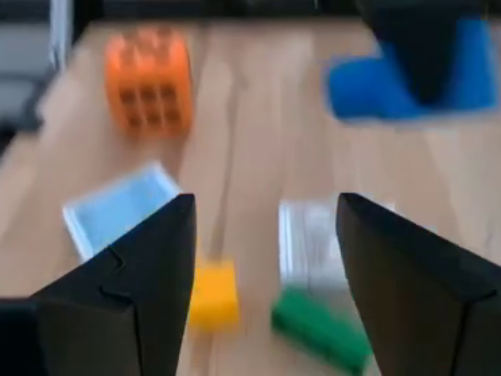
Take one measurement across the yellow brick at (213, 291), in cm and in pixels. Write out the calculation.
Physical span ≈ 4.4 cm
Edges: (213, 263), (213, 329)
Span in pixels = 329 - 263 = 66 px
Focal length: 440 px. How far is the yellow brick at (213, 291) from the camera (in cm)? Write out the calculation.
Depth = focal length × physical span / span in pixels = 440 × 4.4 / 66 = 29.3 cm
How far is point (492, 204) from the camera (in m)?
0.357
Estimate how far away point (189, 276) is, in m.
0.092
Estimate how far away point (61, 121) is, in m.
0.475
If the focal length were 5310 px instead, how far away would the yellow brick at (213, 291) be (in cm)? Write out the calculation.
Depth = focal length × physical span / span in pixels = 5310 × 4.4 / 66 = 354.0 cm
